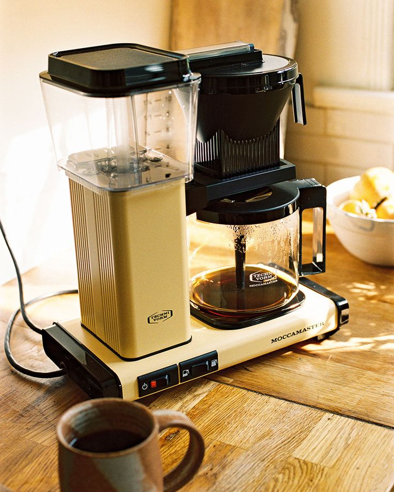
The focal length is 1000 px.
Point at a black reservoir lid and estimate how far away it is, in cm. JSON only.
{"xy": [115, 69], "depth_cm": 91.7}
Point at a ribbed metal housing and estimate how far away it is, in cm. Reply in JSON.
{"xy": [98, 260], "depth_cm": 102.8}
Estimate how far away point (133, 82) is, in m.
0.92
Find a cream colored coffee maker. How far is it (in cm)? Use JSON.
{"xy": [152, 202], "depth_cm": 99.1}
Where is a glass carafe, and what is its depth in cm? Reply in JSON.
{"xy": [250, 251], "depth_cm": 115.0}
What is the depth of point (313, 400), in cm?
105.4
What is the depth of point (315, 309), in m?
1.14
